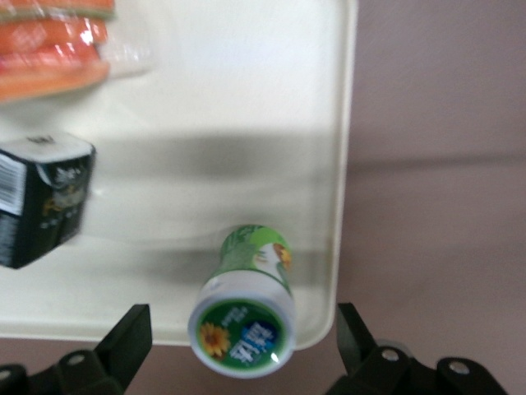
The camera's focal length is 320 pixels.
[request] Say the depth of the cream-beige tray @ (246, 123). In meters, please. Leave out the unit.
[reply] 0.206
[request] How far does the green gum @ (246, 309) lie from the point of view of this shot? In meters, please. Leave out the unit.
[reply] 0.150
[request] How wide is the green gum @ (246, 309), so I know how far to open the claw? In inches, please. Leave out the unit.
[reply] 1.9
